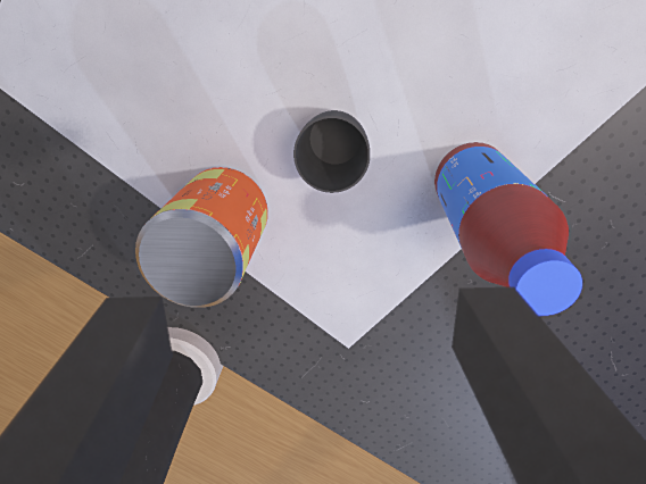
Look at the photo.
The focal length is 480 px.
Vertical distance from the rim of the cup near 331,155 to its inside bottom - 5 cm
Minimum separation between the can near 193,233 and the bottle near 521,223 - 14 cm
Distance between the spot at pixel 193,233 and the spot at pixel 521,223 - 20 cm
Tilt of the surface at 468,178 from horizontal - 90°
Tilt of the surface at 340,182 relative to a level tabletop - 87°
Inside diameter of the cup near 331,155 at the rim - 5 cm
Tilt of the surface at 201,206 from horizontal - 90°
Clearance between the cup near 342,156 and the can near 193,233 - 5 cm
